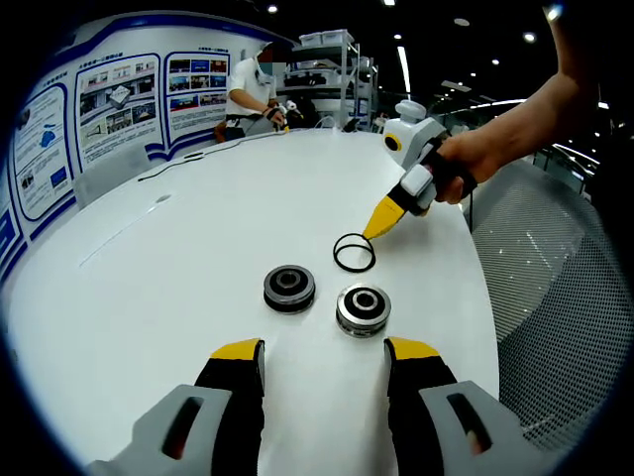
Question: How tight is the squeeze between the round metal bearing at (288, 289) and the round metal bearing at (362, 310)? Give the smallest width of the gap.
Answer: 2.0 cm.

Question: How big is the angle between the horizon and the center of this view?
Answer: 34°.

